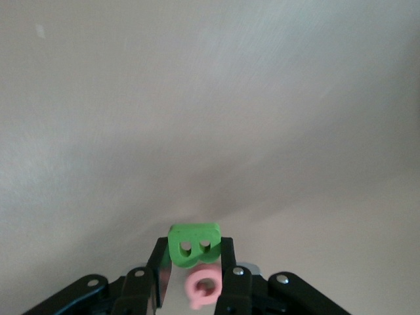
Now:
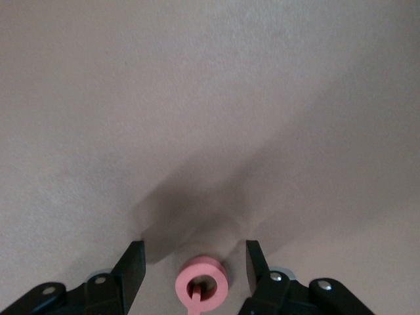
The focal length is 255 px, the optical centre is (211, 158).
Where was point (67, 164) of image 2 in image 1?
[124, 177]
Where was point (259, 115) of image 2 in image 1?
[276, 168]
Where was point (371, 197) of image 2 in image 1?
[344, 242]
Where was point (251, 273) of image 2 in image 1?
on the gripper
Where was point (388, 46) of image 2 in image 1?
[378, 137]
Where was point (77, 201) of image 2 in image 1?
[124, 206]
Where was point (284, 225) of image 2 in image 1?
[276, 251]
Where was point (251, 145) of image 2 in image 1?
[265, 189]
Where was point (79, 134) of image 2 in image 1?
[138, 157]
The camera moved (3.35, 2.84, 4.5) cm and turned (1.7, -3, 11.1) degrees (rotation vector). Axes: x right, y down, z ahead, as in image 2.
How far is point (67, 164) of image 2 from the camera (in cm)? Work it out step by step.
In image 1: (124, 177)
Lens distortion: small
Without the rotation = (124, 177) rotated by (-1.7, 3, -11.1) degrees = (144, 199)
Parallax in x = 144 − 67 = 77 px
Pixels from centre = 144 − 211 = -67 px
Depth = (focal length × move right − pixels from centre × move ahead) / parallax = (255 × 3.35 − (-67) × 4.5) / 77 = (854.25 − (-301.5)) / 77 = 1155.75 / 77 = 15.0 cm
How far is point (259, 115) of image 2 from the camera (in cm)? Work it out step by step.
In image 1: (276, 168)
Lens distortion: small
Without the rotation = (276, 168) rotated by (-1.7, 3, -11.1) degrees = (292, 162)
Parallax in y = 162 − 115 = 47 px
Pixels from centre = 162 − 158 = 4 px
Depth = (focal length × move down − pixels from centre × move ahead) / parallax = (255 × 2.84 − 4 × 4.5) / 47 = (724.2 − 18) / 47 = 706.2 / 47 = 15.0 cm
